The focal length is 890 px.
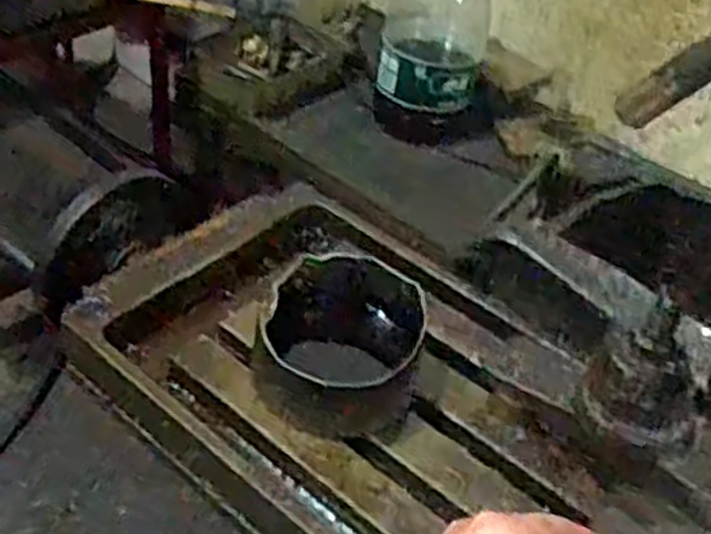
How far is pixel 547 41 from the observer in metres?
1.828

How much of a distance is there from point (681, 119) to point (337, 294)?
4.204ft

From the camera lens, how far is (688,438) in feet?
1.657

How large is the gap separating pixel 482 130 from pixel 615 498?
3.697 ft

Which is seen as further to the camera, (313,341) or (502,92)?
(502,92)

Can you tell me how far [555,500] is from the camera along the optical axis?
0.533 meters

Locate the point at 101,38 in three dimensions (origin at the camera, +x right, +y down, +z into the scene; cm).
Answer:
(-72.2, -65.1, 251.2)

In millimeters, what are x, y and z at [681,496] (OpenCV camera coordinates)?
(180, 127, 505)

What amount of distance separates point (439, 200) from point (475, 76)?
224mm

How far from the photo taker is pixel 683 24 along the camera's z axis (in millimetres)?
1641

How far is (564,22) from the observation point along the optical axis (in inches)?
70.57

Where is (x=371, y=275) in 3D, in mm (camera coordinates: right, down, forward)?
(10, 6, 587)

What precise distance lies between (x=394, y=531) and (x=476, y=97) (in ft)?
3.802

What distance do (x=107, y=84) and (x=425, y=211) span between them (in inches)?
57.37

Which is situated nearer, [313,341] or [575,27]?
[313,341]

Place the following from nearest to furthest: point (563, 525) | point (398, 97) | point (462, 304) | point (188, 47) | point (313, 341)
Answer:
1. point (563, 525)
2. point (313, 341)
3. point (462, 304)
4. point (398, 97)
5. point (188, 47)

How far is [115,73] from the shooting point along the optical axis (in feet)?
8.649

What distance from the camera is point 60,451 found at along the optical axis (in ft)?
5.091

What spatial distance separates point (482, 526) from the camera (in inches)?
15.13

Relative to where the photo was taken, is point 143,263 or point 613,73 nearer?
point 143,263

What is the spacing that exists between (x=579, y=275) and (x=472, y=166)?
0.924m

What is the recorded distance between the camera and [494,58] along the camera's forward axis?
1.548 metres

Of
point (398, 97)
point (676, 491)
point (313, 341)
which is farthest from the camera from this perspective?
point (398, 97)
